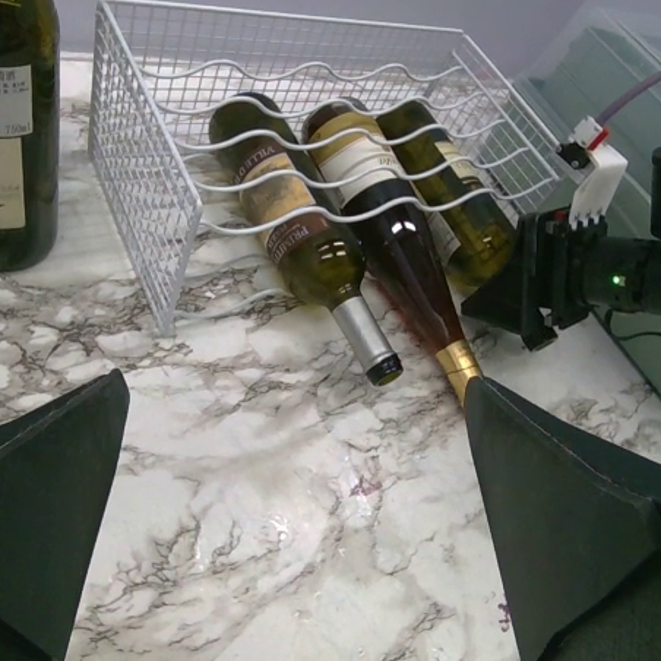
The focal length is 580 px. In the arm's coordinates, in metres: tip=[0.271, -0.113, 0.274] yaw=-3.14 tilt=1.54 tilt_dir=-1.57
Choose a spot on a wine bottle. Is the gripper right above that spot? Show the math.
Wine bottle: at (395, 237)
Spot straight below the gripper: (163, 602)
Error right in the picture ≈ 0.144 m
Error up in the picture ≈ 0.296 m
Picture right, in the arm's axes = (cos(yaw), sin(yaw)) = (cos(-3.14), sin(-3.14)) = (-1.000, -0.002)
Picture up, in the arm's axes = (-sin(yaw), cos(yaw)) = (0.002, -1.000)
Move = error right × picture right + error up × picture up = 0.144 × (-1.000, -0.002) + 0.296 × (0.002, -1.000) = (-0.143, -0.296) m
Target = tip + move = (0.271, -0.113) + (-0.143, -0.296) = (0.128, -0.409) m
Length of the move = √((-0.143)² + (-0.296)²) = 0.329 m
Lined up (within 0.02 m)? 0.329 ≥ 0.02, so no
